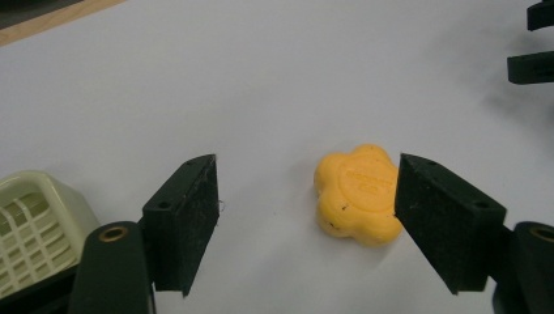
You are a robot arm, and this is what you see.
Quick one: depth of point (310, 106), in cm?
about 24.5 centimetres
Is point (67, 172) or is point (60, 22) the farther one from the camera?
point (60, 22)
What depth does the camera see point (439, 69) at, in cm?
about 27.2 centimetres
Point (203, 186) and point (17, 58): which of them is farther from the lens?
point (17, 58)
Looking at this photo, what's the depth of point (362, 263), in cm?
about 17.8 centimetres
